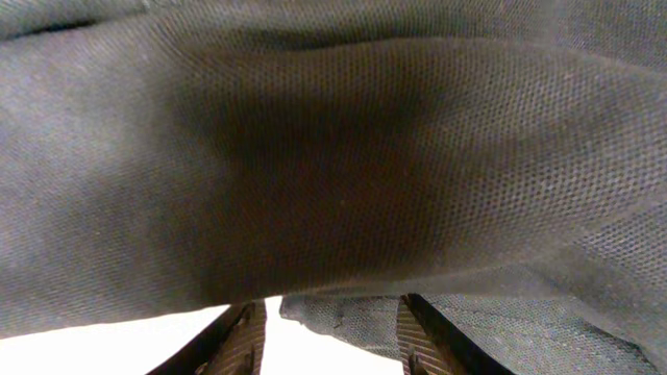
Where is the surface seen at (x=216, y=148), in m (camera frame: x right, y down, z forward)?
(-0.025, -0.008, 0.073)

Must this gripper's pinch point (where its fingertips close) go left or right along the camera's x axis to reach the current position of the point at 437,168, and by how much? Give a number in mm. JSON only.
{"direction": "right", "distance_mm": 19}

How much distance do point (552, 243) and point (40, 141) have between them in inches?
4.40

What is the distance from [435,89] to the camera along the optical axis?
0.203 feet

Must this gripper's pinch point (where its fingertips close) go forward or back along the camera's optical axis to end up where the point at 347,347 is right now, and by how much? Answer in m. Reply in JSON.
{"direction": "forward", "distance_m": 0.024}

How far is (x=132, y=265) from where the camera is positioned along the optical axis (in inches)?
2.97

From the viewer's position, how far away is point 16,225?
8.1cm

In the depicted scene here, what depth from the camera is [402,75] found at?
63 mm

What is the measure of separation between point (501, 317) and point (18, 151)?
14.5cm

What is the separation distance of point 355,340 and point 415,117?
0.255 ft

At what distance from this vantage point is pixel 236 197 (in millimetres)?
72

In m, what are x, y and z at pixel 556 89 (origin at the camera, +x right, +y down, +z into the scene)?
(0.039, -0.017, 0.058)

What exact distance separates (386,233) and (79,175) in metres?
0.073

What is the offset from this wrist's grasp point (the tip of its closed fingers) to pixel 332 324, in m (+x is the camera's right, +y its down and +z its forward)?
(0.001, 0.010, 0.014)

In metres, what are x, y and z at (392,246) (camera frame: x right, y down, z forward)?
(0.011, 0.011, 0.061)

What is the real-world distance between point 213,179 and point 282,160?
0.054ft

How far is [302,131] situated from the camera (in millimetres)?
68

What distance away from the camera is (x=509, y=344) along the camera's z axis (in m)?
0.111

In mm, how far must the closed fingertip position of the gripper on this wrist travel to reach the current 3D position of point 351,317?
16

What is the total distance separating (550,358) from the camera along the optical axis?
0.109 metres

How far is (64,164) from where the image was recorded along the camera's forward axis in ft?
0.262

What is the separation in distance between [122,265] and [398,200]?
6.3 cm
